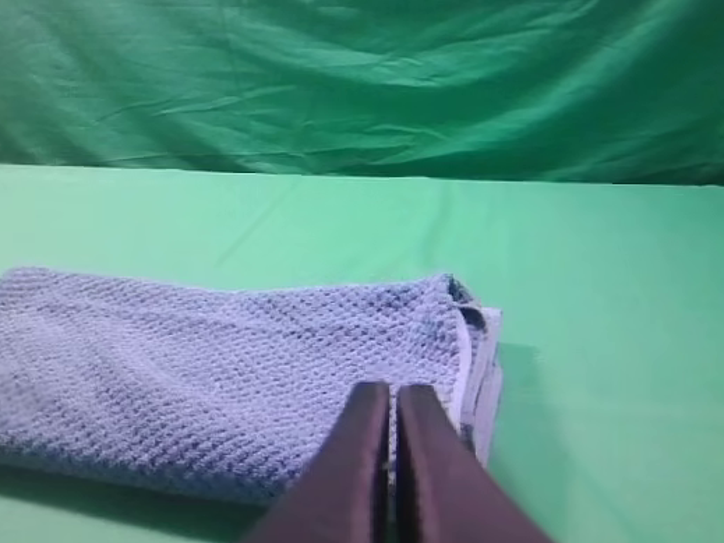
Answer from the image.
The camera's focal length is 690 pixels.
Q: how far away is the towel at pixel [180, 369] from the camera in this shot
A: The distance between the lens and the towel at pixel [180, 369] is 445 millimetres.
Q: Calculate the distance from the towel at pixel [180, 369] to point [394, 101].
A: A string stretched from the towel at pixel [180, 369] to point [394, 101] would measure 433 millimetres.
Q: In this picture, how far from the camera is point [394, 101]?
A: The camera is separated from point [394, 101] by 763 millimetres.
